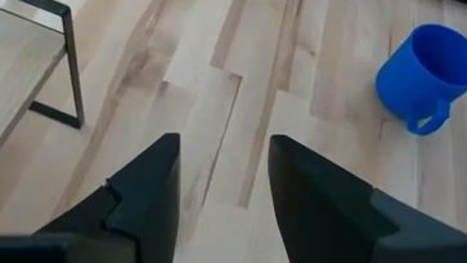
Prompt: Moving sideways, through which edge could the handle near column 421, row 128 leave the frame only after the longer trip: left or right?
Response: left

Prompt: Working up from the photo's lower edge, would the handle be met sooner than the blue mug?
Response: yes

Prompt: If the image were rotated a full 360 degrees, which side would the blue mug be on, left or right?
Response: right

